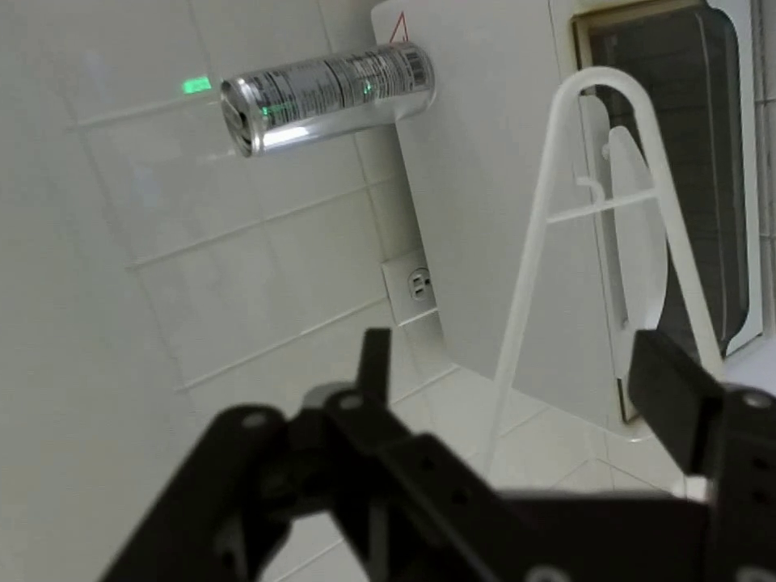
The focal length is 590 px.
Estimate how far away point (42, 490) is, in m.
0.48
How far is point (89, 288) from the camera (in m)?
0.47
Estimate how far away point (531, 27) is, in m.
0.37
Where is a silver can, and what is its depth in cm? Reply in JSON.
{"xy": [314, 99], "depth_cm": 42.0}
